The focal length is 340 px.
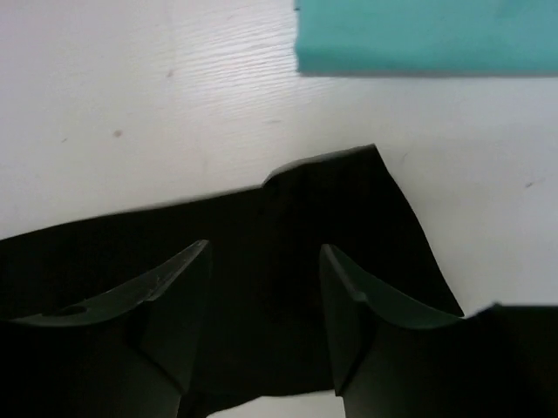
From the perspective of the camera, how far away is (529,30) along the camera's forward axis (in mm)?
227

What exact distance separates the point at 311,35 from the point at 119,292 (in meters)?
0.226

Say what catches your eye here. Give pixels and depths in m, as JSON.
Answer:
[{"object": "folded teal t-shirt", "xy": [428, 35], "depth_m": 0.237}]

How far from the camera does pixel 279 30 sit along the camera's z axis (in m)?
0.269

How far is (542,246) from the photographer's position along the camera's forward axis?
0.934 ft

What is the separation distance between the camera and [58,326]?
0.161ft

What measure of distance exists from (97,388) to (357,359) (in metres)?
0.059

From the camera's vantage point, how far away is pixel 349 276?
10.5 cm

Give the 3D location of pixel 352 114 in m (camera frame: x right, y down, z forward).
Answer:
(0.060, -0.082, 0.279)

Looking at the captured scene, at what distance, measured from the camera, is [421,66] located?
0.817ft

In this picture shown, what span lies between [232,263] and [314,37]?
0.204 meters

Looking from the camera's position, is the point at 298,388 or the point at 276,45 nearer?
the point at 276,45

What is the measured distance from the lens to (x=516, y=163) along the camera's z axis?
10.65 inches

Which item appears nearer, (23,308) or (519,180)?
(519,180)

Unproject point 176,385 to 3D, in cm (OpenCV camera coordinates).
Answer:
(-3.2, 5.3, 10.5)

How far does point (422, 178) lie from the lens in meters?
0.284

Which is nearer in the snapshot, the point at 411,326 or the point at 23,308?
the point at 411,326

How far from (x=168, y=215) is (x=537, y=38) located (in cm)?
32.0
